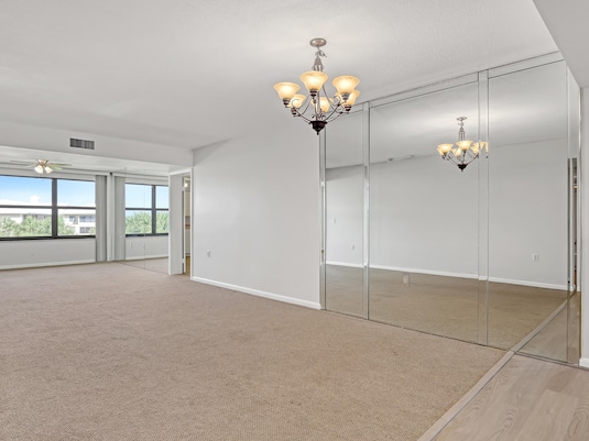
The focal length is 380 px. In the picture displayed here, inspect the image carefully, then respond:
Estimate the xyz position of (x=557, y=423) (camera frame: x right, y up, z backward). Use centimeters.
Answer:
(160, -124, -236)

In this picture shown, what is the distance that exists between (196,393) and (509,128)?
3582 mm

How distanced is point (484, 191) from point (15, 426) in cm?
419

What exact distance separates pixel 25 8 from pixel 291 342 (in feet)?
11.4

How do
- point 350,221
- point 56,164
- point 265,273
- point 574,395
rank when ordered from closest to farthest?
point 574,395, point 350,221, point 265,273, point 56,164

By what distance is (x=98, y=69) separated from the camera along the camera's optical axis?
3591 millimetres

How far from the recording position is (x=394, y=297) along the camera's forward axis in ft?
14.9

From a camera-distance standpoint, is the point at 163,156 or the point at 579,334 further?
the point at 163,156

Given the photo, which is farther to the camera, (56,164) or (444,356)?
(56,164)

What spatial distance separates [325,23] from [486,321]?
3.18m

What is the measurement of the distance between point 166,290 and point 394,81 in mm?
4862

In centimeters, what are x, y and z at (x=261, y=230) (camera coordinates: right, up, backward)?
(-54, -16, -610)

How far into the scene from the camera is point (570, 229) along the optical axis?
3334 millimetres

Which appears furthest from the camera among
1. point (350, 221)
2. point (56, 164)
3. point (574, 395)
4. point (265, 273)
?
point (56, 164)

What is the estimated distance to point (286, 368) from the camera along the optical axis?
318 centimetres

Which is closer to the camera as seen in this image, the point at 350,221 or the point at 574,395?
the point at 574,395

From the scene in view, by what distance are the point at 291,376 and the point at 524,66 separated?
344 centimetres

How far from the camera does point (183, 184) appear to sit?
8504 mm

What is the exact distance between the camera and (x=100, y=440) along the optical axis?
212 cm

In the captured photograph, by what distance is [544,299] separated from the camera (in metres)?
3.58

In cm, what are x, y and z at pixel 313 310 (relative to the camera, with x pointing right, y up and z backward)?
(25, -123, -518)

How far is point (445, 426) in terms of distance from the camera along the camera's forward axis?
2.34 metres

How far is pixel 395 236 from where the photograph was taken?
448 cm
